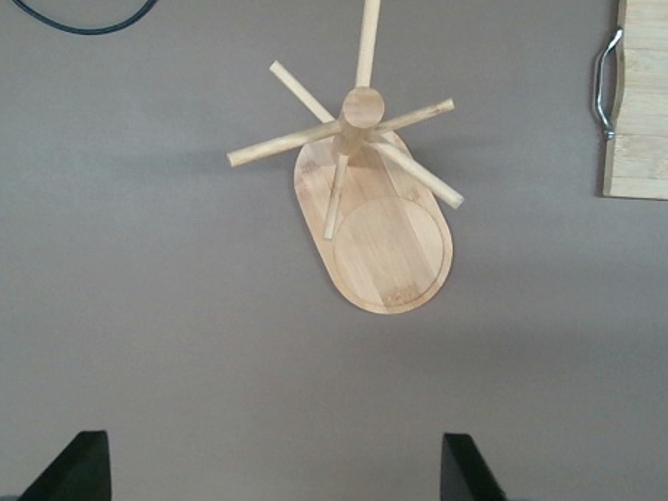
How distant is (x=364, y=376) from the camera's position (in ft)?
2.077

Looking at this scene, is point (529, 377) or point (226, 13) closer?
point (226, 13)

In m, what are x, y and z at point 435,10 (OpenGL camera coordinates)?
(0.108, 0.256, -0.606)

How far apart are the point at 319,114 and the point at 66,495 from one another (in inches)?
15.61

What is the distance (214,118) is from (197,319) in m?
0.220

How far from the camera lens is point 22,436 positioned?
2.038ft

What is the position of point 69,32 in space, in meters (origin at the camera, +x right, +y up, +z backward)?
(-0.284, 0.234, -0.591)

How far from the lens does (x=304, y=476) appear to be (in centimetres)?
63.9

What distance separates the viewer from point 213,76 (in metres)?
0.601

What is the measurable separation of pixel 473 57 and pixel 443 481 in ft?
1.798

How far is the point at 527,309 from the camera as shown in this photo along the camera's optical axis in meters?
0.635

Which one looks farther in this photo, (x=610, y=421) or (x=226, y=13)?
(x=610, y=421)

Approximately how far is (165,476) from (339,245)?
33.1 centimetres

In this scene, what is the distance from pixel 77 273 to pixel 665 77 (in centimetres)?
66.5

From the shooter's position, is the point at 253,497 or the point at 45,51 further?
the point at 253,497

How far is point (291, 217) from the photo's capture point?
0.616 meters

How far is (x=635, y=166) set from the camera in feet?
2.006

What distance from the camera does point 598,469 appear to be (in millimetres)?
653

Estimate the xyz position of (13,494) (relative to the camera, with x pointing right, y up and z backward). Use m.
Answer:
(-0.368, -0.280, -0.626)

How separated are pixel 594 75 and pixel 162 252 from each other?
507mm

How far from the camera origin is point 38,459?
2.048 ft
